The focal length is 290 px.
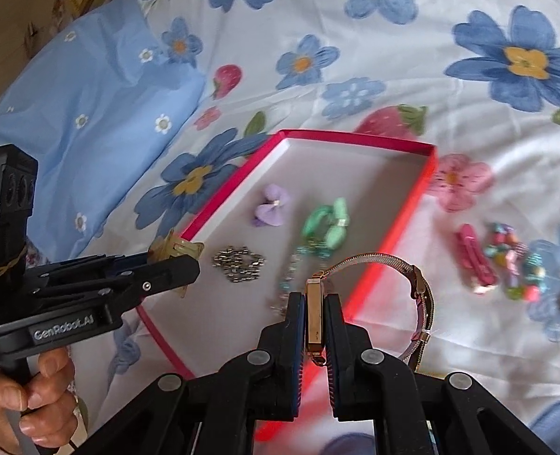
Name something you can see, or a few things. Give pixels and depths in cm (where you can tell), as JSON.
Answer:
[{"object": "gold wristwatch", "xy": [315, 317], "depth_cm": 10.9}, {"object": "blue pillow", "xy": [84, 115], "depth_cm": 66.6}, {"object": "colourful bead bracelet", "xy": [516, 266]}, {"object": "beaded strand", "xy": [291, 270]}]

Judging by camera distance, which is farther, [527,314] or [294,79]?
[294,79]

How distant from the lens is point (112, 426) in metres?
0.05

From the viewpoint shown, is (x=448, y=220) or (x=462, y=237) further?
(x=448, y=220)

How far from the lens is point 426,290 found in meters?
0.12

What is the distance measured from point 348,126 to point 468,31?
0.29m

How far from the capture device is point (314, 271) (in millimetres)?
240

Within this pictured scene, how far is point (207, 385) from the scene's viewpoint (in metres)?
0.07

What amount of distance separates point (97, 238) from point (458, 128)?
685 millimetres

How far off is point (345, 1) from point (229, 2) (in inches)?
10.76

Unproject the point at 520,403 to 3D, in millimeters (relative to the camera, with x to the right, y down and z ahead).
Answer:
(137, 106, 100)

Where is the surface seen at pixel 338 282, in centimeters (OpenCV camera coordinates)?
(4.5, 4.2, 21.6)

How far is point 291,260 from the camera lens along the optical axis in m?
0.26

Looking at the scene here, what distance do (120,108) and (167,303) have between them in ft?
2.05

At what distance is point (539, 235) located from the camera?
0.16 m

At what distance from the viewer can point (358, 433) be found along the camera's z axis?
139mm

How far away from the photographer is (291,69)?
0.54m
